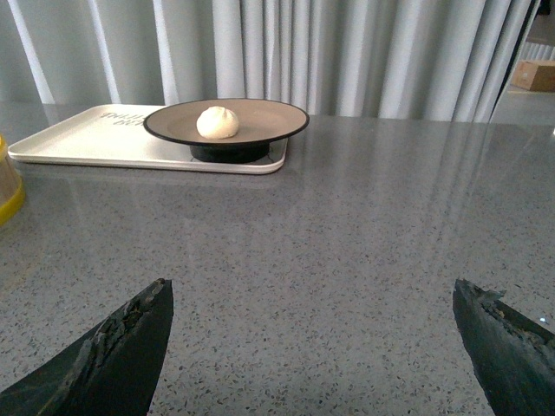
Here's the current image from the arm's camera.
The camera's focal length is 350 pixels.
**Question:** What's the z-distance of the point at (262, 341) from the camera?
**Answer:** ~219 mm

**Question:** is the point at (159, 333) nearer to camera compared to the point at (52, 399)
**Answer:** no

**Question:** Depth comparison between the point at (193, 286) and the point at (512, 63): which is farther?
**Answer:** the point at (512, 63)

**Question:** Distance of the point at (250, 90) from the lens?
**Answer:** ~690 mm

